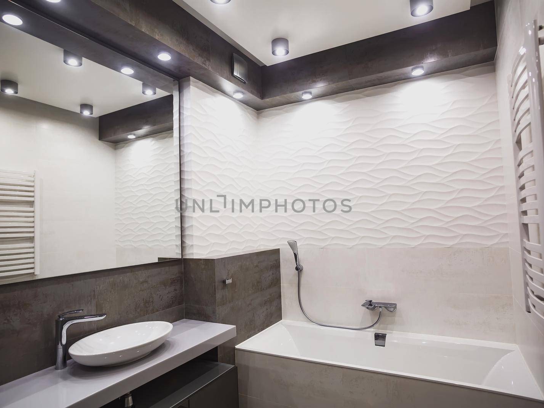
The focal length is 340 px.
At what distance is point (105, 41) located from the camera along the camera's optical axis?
2030mm

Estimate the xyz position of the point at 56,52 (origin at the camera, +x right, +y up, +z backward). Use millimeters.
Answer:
(-1149, 809, -1797)

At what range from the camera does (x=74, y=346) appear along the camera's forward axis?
168 centimetres

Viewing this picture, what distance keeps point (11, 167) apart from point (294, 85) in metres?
2.19

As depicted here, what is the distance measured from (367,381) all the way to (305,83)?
231cm

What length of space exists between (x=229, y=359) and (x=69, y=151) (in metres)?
1.73

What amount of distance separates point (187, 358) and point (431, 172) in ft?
7.14

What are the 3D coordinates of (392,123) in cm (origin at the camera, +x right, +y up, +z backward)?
(98, 66, -284)

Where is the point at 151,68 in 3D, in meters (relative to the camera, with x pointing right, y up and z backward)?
(-0.83, 0.94, -2.36)

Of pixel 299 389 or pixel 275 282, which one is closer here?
pixel 299 389

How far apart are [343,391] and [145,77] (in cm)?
243

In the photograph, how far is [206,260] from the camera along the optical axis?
2.40 meters

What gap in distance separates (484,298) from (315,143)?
1.78m

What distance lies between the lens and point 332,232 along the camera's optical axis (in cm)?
303

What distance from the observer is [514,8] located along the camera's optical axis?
5.84 feet

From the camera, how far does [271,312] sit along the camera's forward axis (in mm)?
3021

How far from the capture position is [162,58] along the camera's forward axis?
2.26m

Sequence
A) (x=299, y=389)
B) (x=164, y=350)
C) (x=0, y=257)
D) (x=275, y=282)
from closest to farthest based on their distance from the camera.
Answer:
(x=0, y=257) < (x=164, y=350) < (x=299, y=389) < (x=275, y=282)

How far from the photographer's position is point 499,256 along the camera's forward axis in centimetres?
248

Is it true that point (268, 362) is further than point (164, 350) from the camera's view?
Yes

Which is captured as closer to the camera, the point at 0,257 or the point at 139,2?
the point at 0,257

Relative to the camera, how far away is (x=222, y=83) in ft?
8.89

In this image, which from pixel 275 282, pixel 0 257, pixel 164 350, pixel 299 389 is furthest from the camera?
pixel 275 282
